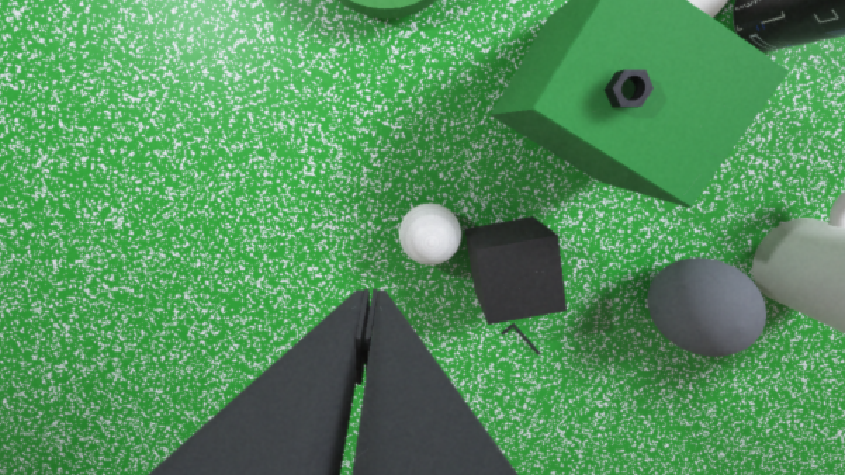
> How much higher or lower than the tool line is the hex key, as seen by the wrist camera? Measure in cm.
down 13.9 centimetres
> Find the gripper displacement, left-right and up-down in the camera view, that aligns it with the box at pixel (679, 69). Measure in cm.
right 13.6 centimetres, up 6.3 centimetres
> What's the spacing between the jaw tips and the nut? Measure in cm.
around 15.7 centimetres
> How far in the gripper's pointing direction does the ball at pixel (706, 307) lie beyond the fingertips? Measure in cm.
around 11.2 centimetres
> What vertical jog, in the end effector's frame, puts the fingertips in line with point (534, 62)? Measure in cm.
up 6.5 centimetres
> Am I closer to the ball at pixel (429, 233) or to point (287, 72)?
the ball at pixel (429, 233)
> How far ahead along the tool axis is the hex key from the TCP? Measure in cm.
around 15.8 centimetres
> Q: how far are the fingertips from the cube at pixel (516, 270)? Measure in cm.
around 15.6 centimetres
